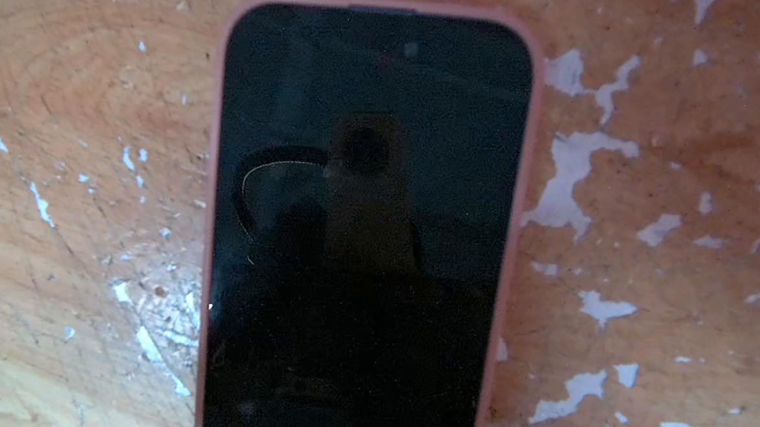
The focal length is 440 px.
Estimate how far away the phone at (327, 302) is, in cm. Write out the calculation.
Real size ≈ 7.6 cm
Edge pixels: (203, 291), (500, 319)
Size in the image = √((500 − 203)² + (319 − 291)²) = 298 px
Depth = focal length × real size / size in the image = 440 × 7.6 / 298 = 11.2 cm
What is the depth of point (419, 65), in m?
0.100
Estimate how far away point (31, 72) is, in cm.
11.9
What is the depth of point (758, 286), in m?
0.110
